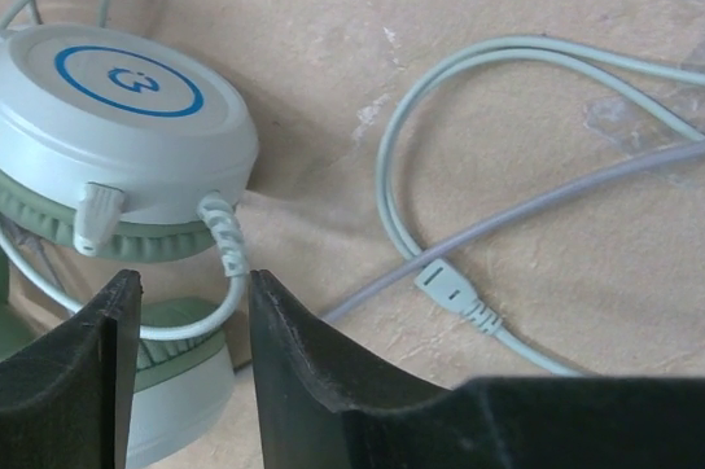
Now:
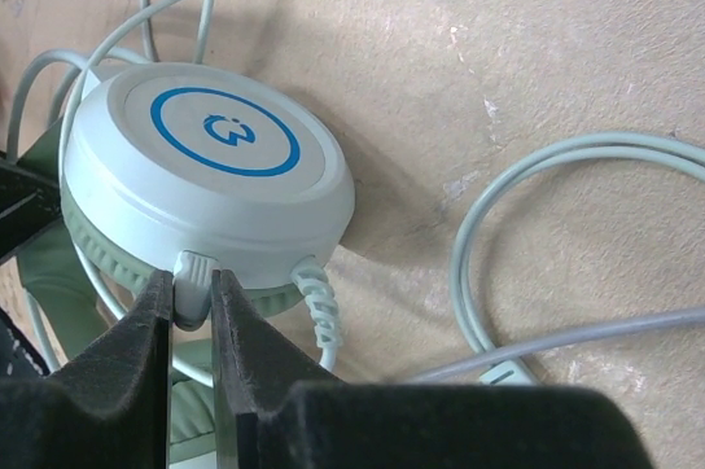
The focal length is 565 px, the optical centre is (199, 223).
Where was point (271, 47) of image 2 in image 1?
[172, 6]
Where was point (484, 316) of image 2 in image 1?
[409, 225]
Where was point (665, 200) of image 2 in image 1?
[546, 92]
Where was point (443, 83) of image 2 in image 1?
[345, 18]
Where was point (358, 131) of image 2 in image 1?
[269, 75]
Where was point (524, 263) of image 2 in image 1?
[437, 170]
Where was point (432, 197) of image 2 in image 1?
[347, 125]
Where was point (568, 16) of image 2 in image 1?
out of view
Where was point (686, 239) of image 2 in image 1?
[566, 122]
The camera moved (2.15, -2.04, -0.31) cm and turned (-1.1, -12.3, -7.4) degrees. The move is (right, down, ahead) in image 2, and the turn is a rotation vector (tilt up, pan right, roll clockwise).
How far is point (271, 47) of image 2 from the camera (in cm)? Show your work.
Match in image 1: (172, 6)
Lens distortion: small
Without the rotation = (172, 6) rotated by (1.1, 12.3, 7.4) degrees = (324, -4)
Disparity in x = 324 - 271 = 53 px
Pixels from centre = 324 - 199 = 125 px
Depth = (focal length × move right - pixels from centre × move ahead) / disparity = (565 × 2.15 - 125 × (-0.31)) / 53 = (1214.75 - (-38.75)) / 53 = 1253.5 / 53 = 23.7 cm
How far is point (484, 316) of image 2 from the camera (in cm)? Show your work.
Match in image 1: (409, 225)
Lens distortion: small
Without the rotation = (409, 225) rotated by (1.1, 12.3, 7.4) degrees = (559, 252)
Disparity in x = 559 - 484 = 75 px
Pixels from centre = 559 - 199 = 360 px
Depth = (focal length × move right - pixels from centre × move ahead) / disparity = (565 × 2.15 - 360 × (-0.31)) / 75 = (1214.75 - (-111.6)) / 75 = 1326.35 / 75 = 17.7 cm
